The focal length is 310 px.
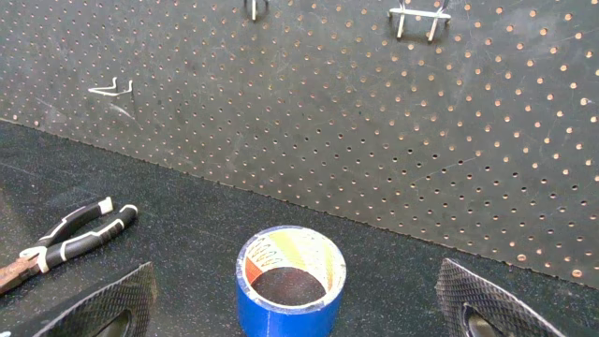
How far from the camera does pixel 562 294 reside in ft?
1.031

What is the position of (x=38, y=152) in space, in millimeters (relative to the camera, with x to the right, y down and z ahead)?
(-392, -29, 460)

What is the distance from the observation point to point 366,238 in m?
0.363

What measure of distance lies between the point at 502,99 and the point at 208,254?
0.327m

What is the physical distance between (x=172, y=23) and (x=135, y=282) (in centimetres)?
37.1

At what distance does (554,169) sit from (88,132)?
61.5 cm

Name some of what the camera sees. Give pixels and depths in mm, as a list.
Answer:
- tape roll [291, 280]: 297 mm
- pliers [79, 245]: 290 mm

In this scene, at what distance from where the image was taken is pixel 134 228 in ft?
1.108

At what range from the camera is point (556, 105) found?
0.908ft

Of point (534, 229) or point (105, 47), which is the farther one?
point (105, 47)

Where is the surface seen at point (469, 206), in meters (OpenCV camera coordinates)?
(0.188, 0.038, 0.335)

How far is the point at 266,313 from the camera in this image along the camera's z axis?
209 millimetres

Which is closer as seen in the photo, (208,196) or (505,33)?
(505,33)

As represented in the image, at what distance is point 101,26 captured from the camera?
403 mm

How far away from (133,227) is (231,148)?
15.0 cm

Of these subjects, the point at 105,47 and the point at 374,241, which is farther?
the point at 105,47

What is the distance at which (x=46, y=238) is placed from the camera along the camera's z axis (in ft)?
0.961

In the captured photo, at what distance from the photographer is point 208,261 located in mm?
308
